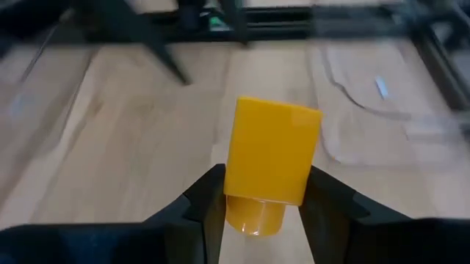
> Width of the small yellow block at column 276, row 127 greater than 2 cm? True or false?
True.
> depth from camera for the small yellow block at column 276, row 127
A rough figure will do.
3 in.
